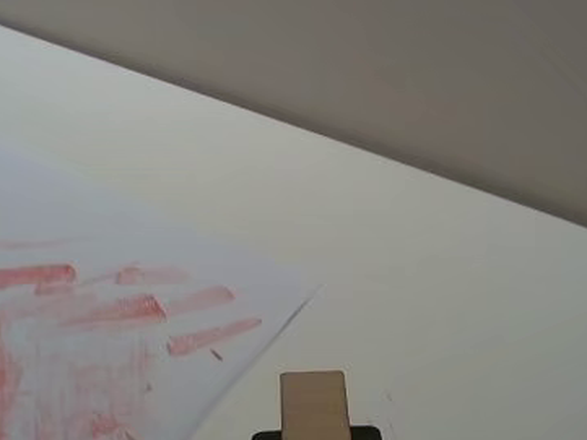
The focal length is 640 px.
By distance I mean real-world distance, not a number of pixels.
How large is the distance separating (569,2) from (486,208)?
0.110 m

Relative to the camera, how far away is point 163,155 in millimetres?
370

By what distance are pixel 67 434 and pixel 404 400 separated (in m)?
0.124

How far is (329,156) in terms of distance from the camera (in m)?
0.380

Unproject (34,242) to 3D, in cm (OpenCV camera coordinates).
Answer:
(-12.1, 1.1, 30.1)

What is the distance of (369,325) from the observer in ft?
0.892

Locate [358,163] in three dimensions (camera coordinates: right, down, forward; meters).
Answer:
(0.038, -0.033, 0.377)

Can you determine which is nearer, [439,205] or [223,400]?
[223,400]

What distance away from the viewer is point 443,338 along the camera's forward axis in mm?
269

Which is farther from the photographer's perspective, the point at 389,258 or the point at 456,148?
the point at 456,148

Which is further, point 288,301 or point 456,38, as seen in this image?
point 456,38

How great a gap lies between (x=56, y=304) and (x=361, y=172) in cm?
18.2

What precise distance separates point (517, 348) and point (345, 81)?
205 mm

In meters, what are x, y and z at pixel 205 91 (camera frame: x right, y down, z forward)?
(-0.060, -0.088, 0.452)

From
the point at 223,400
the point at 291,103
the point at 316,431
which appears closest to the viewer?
the point at 316,431

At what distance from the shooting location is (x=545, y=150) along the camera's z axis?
36.4cm

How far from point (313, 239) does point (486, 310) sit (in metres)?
0.089

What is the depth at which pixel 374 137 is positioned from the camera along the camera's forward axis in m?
0.409

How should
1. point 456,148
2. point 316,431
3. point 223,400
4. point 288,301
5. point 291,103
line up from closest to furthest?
point 316,431, point 223,400, point 288,301, point 456,148, point 291,103

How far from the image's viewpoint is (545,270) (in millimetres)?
308

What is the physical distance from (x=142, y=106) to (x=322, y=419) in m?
0.308

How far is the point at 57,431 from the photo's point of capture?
219mm

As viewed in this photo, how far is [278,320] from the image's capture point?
270 mm
